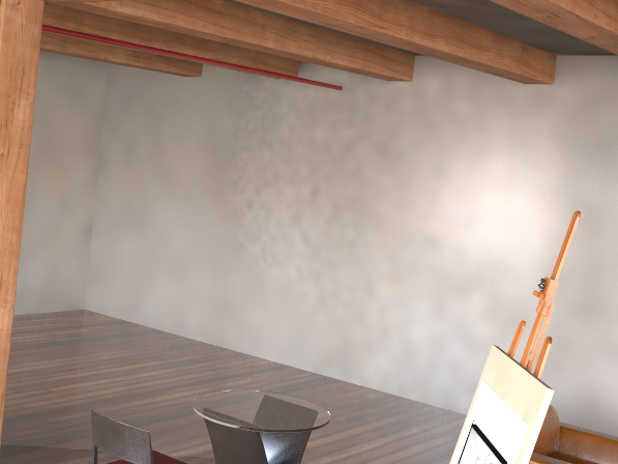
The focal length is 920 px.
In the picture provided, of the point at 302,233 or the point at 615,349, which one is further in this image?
the point at 302,233

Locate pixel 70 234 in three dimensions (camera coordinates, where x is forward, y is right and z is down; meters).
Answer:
(11.84, -3.09, 0.04)

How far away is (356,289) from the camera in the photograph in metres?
9.64

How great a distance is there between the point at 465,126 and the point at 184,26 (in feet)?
11.1

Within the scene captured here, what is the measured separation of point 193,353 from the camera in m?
10.3

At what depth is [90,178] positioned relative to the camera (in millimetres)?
11982

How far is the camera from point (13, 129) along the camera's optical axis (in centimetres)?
551

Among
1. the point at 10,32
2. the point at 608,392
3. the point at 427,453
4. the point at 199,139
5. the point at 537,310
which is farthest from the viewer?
the point at 199,139

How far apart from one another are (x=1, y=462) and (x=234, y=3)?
370 cm

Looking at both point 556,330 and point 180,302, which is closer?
point 556,330

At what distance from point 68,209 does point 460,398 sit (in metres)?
5.63

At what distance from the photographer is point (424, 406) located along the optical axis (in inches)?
357

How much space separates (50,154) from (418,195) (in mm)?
4926

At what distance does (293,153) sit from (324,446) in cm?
367

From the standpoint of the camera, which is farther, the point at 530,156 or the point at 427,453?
the point at 530,156

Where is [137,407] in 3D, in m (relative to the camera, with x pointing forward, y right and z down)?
(7.97, -1.47, 1.49)

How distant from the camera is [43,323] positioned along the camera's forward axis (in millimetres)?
11015

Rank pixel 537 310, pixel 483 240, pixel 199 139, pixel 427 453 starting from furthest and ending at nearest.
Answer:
pixel 199 139, pixel 483 240, pixel 427 453, pixel 537 310

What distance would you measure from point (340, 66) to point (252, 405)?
424cm

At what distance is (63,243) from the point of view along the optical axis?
38.6 feet

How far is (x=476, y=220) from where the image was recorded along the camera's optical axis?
28.9 ft

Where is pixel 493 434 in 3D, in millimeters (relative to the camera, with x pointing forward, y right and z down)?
(3459, 663, 725)

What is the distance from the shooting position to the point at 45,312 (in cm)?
1169
